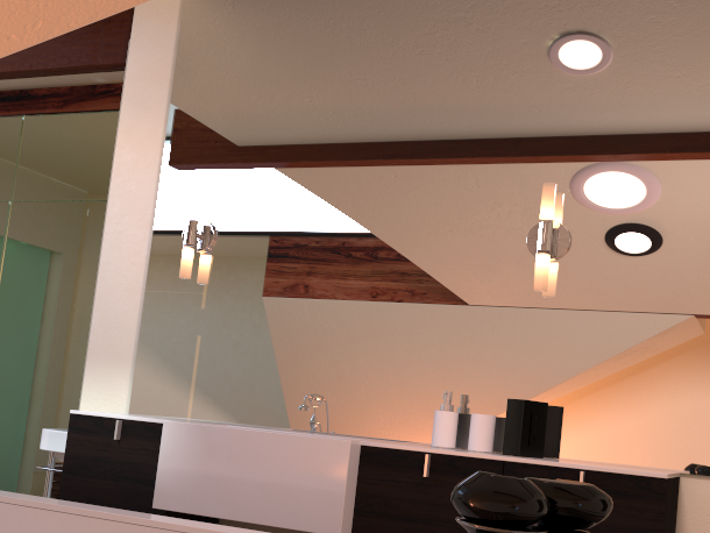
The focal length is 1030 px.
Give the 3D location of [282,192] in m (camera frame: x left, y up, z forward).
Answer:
(0.26, 0.26, 3.61)

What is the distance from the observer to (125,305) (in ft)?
12.4

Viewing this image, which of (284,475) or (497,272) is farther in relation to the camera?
(497,272)

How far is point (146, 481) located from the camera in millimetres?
3177

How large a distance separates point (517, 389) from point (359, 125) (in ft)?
3.46

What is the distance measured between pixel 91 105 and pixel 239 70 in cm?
181

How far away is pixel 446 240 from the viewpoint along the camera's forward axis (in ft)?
11.0

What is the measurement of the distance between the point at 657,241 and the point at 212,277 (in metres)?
1.49

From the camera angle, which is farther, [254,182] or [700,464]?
[254,182]

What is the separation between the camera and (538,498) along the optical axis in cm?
126

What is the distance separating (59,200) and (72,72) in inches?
49.1

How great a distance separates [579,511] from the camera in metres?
1.33

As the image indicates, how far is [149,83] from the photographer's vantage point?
3.95 meters

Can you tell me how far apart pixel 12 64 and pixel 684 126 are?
8.74 feet

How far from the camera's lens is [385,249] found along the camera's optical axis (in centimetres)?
342

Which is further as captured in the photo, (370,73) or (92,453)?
(370,73)

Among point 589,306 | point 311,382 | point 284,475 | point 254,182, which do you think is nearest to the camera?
point 284,475

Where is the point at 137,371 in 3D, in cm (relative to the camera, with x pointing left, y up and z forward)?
(79, -38, 368)

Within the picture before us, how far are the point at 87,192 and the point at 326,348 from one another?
2.31 metres

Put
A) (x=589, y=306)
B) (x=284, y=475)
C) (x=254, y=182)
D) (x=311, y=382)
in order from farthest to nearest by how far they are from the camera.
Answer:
(x=254, y=182), (x=311, y=382), (x=589, y=306), (x=284, y=475)

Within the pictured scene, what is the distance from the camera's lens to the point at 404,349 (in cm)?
333

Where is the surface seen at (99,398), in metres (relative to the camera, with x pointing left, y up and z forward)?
(0.94, -0.49, 3.74)

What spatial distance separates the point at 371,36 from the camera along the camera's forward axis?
3.63 metres
